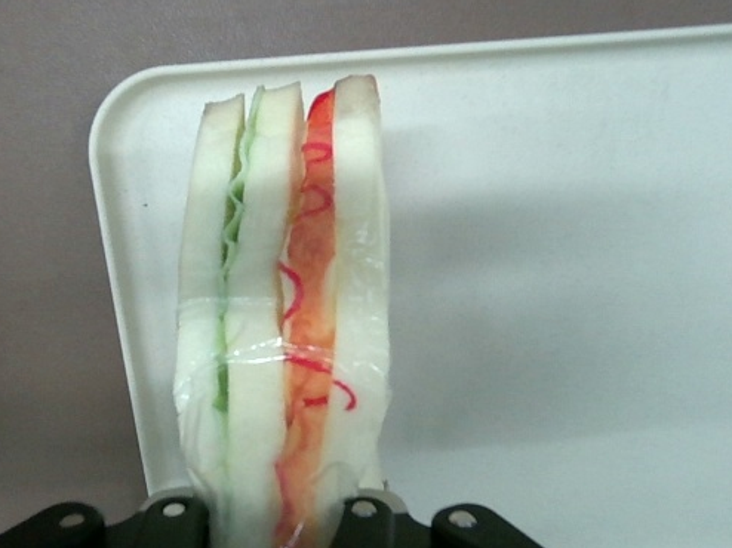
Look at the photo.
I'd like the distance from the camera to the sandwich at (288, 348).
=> 0.120 m
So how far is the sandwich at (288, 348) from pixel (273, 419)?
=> 0.015 m
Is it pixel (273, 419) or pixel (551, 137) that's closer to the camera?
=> Pixel (273, 419)
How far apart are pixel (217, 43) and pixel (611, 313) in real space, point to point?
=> 0.203 m
